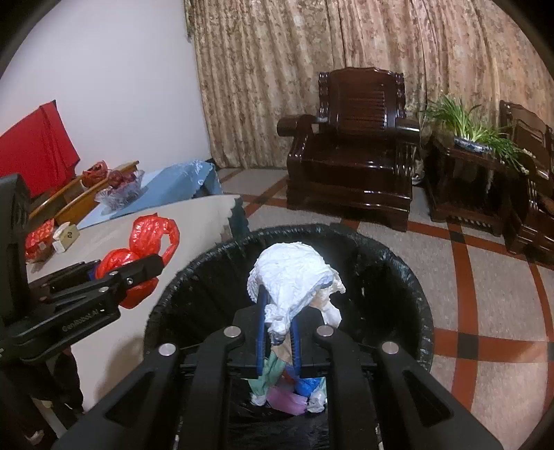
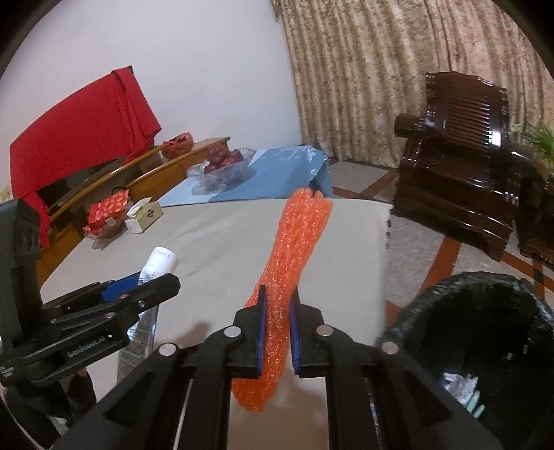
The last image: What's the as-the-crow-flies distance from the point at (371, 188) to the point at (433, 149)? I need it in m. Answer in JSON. {"result_m": 0.63}
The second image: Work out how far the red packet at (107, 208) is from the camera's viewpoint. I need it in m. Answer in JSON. {"result_m": 0.63}
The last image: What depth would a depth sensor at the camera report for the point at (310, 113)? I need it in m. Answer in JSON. {"result_m": 2.20}
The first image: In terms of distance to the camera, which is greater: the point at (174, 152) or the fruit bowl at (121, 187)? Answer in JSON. {"result": "point at (174, 152)"}
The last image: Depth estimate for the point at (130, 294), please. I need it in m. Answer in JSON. {"result_m": 0.11}
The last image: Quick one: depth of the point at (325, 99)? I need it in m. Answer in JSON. {"result_m": 1.94}
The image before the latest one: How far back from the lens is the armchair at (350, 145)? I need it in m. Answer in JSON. {"result_m": 1.46}
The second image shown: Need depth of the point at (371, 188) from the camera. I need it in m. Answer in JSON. {"result_m": 1.57}
